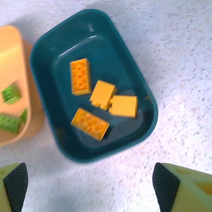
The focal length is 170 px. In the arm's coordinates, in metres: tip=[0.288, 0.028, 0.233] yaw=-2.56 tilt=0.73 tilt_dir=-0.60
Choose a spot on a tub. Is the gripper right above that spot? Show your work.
Tub: pixel (109, 53)
Going straight down, the gripper lands at: (131, 152)
Gap right in the picture ≈ -0.030 m
Gap up in the picture ≈ 0.190 m
Picture right, in the arm's axes = (cos(yaw), sin(yaw)) = (cos(-2.56), sin(-2.56)) = (-0.836, -0.549)
Picture up, in the arm's axes = (-sin(yaw), cos(yaw)) = (0.549, -0.836)
Move = gap right × picture right + gap up × picture up = -0.030 × (-0.836, -0.549) + 0.190 × (0.549, -0.836) = (0.129, -0.142) m
New position = tip + move = (0.288, 0.028) + (0.129, -0.142) = (0.417, -0.114) m
Distance to move = √(0.129² + (-0.142)²) = 0.192 m
Lined up (within 0.02 m)? 0.192 ≥ 0.02, so no
